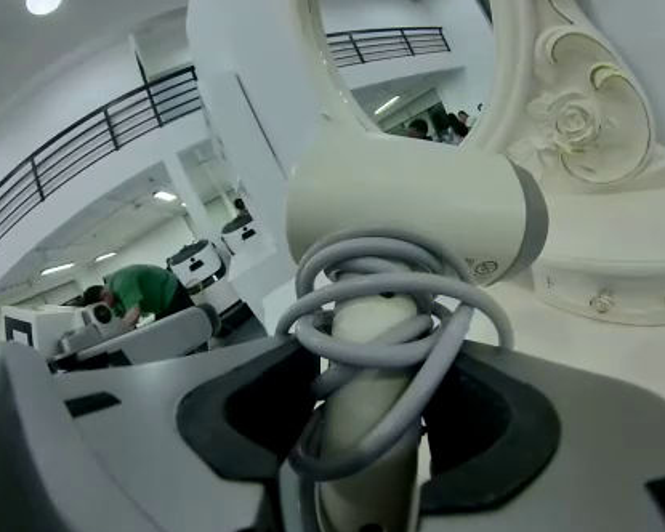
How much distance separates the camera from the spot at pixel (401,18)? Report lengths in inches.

~121.7 in

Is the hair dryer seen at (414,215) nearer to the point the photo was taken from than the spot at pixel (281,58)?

yes

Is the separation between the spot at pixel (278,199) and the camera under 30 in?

no

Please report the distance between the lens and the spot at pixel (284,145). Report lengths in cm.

~117.9 cm

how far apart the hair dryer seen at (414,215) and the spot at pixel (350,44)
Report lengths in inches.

~190.4 in

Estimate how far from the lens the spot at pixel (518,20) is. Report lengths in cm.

~12.7 cm

